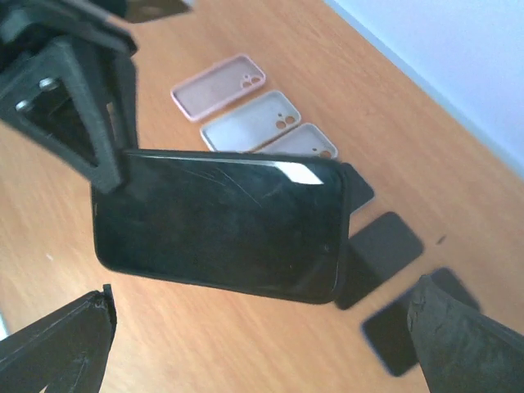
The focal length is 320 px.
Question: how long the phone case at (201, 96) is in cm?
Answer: 15.4 centimetres

